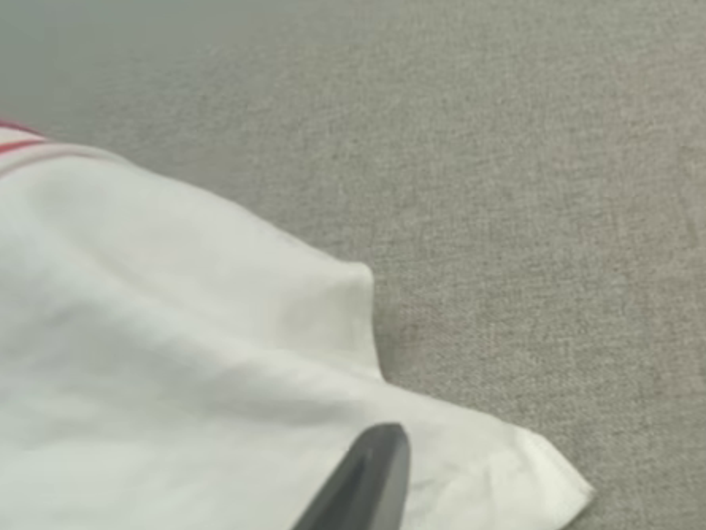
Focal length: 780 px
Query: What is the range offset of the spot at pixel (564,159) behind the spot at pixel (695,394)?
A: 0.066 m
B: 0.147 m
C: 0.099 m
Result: A
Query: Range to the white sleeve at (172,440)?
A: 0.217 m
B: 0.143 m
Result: B
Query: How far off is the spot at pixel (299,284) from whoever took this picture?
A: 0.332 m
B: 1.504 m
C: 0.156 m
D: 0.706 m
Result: C
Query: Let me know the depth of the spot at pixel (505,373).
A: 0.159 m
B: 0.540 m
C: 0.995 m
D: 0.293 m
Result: A
